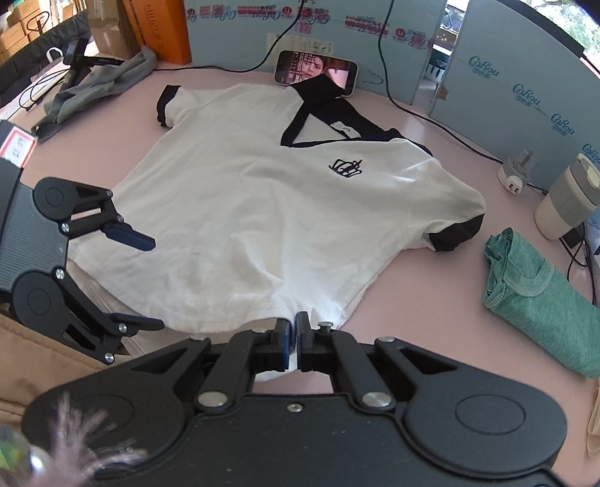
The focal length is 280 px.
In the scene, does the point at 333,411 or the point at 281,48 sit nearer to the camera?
the point at 333,411

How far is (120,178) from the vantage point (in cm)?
33.0

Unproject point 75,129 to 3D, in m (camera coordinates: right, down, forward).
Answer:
(-0.453, -0.257, 0.399)

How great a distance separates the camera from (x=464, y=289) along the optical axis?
0.899ft

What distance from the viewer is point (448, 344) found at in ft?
0.799

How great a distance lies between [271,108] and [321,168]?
0.501 feet

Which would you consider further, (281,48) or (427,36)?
(281,48)

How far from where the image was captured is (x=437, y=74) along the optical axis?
0.502 m

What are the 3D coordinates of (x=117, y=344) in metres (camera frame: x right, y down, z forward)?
(-0.131, 0.068, 0.168)

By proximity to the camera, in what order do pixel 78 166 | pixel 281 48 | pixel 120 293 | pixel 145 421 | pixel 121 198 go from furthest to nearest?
pixel 281 48 > pixel 78 166 > pixel 121 198 > pixel 120 293 > pixel 145 421

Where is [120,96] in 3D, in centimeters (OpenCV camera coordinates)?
(-38.3, -34.4, 44.9)

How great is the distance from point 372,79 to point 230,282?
43.9 cm

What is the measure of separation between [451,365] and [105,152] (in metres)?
0.501

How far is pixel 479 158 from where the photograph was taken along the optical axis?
397 millimetres

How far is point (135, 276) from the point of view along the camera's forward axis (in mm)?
258

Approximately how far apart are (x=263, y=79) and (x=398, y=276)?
1.441ft

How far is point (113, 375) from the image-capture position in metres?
0.057

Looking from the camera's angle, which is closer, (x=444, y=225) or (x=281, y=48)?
(x=444, y=225)

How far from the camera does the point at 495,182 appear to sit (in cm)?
37.0

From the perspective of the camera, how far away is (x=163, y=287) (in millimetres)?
255

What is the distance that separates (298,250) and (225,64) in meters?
0.463

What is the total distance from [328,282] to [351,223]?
0.235ft

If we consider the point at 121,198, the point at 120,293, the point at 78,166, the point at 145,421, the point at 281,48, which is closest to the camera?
the point at 145,421
